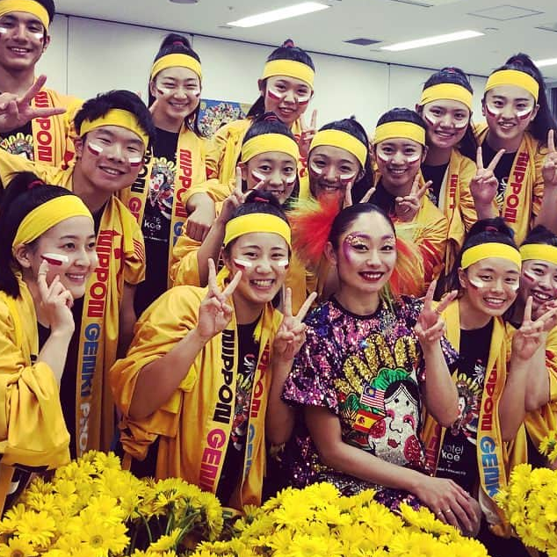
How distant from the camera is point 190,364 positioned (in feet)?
8.25

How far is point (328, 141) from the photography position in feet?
10.4

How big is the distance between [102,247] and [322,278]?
699 mm

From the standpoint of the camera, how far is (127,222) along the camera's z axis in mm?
2912

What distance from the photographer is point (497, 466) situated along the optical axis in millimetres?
3082

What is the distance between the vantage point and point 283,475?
2828 mm

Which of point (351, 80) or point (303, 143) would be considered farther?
point (351, 80)

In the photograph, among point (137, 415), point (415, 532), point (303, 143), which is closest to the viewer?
point (415, 532)

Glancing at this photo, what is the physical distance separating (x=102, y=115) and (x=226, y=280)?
1.93 ft

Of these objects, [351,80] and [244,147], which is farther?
[351,80]

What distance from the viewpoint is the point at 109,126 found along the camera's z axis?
2.71 meters

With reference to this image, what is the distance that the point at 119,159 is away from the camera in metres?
2.73

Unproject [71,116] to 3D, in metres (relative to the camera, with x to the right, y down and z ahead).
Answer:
(-0.69, -0.54, 3.22)

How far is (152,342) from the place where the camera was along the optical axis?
2.63 metres

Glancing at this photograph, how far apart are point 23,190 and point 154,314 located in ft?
1.63

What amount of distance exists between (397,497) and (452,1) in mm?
7465

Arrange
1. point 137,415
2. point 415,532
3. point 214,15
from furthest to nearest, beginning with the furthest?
point 214,15 > point 137,415 > point 415,532

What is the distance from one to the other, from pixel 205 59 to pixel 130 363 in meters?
9.34

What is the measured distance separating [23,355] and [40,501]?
13.0 inches

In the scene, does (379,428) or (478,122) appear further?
(478,122)

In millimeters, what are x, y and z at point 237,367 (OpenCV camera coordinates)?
(-112, 247, 2662)

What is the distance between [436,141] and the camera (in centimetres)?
362

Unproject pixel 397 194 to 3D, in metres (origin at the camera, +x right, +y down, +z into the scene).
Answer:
(0.43, -0.31, 3.44)
